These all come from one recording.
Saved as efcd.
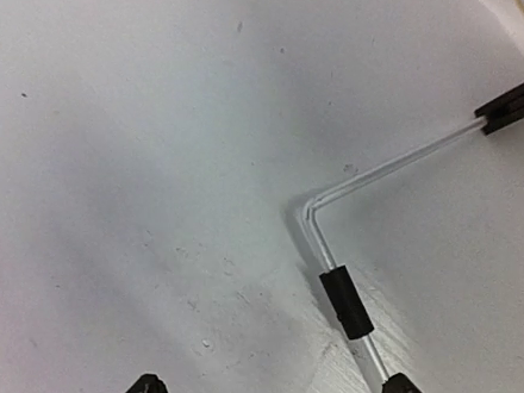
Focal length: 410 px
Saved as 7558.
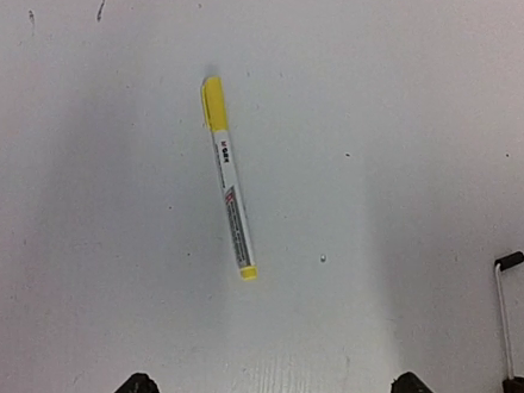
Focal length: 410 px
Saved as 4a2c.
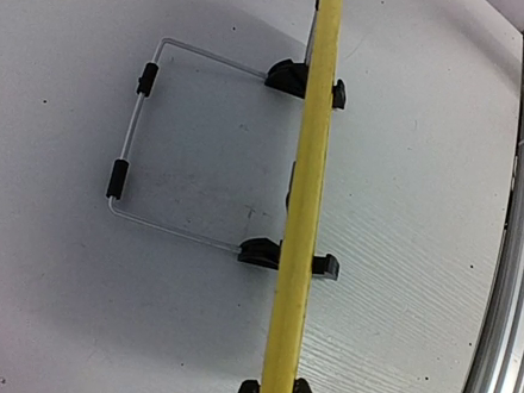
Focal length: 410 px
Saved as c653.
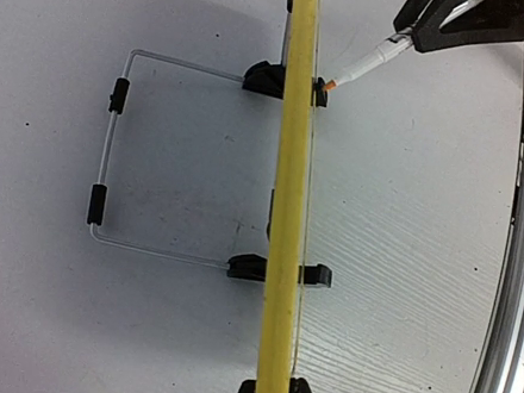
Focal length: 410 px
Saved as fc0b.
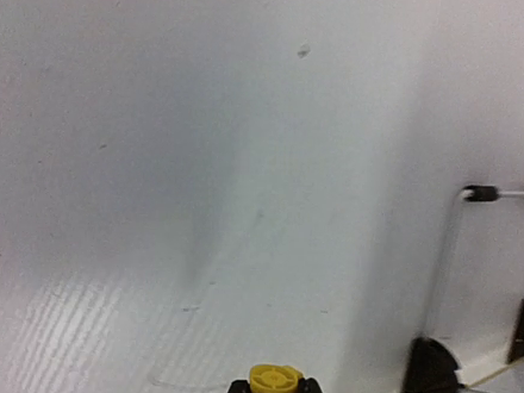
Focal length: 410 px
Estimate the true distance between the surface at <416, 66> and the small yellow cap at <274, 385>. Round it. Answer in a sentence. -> As the crow flies, the surface at <416, 66> to the small yellow cap at <274, 385> is 17 centimetres.
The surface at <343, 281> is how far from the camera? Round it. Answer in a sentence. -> In this image, the depth of the surface at <343, 281> is roughly 20 centimetres.
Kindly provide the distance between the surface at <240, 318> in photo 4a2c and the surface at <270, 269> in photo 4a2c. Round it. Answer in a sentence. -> As the crow flies, the surface at <240, 318> in photo 4a2c to the surface at <270, 269> in photo 4a2c is 4 centimetres.
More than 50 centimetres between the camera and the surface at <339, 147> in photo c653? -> no
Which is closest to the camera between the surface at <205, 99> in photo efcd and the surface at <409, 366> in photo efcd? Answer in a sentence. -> Looking at the surface at <205, 99> in photo efcd and the surface at <409, 366> in photo efcd, what sits nearer the lens is the surface at <409, 366> in photo efcd.
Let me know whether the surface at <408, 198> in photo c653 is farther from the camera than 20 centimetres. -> yes
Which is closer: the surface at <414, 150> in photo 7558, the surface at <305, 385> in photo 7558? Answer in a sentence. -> Between the surface at <414, 150> in photo 7558 and the surface at <305, 385> in photo 7558, the one more in the foreground is the surface at <305, 385> in photo 7558.
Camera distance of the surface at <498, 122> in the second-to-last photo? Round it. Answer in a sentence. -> Looking through the camera, the surface at <498, 122> in the second-to-last photo is about 42 centimetres away.
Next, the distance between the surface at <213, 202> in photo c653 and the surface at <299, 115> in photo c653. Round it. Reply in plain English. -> Straight-line distance, the surface at <213, 202> in photo c653 to the surface at <299, 115> in photo c653: 22 centimetres.
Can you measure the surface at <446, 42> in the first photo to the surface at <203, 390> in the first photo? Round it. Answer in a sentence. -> In the real scene, the surface at <446, 42> in the first photo and the surface at <203, 390> in the first photo are separated by 21 centimetres, point to point.
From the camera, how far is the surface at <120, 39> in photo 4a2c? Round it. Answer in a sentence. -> Measured from the camera, the surface at <120, 39> in photo 4a2c is 32 centimetres away.
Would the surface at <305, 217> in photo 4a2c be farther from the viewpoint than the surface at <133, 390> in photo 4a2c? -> no
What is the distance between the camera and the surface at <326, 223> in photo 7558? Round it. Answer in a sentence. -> The surface at <326, 223> in photo 7558 sits 28 centimetres from the camera.
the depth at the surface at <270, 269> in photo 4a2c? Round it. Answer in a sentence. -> The surface at <270, 269> in photo 4a2c is at a depth of 30 centimetres.
